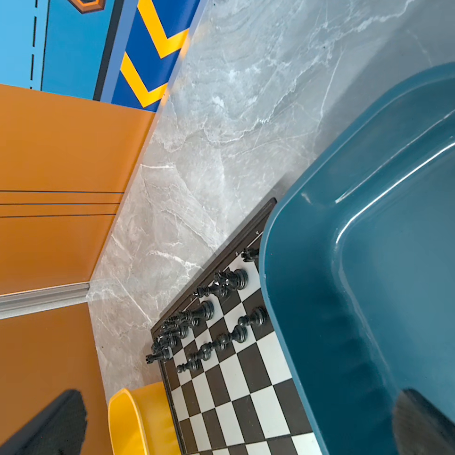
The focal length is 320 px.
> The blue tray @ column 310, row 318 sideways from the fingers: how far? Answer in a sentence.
My estimate is 50 millimeters right.
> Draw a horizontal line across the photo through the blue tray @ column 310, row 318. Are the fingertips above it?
No.
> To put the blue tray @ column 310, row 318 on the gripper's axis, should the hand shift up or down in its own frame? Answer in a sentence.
Go down.
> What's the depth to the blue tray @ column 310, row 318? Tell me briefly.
Approximately 207 millimeters.
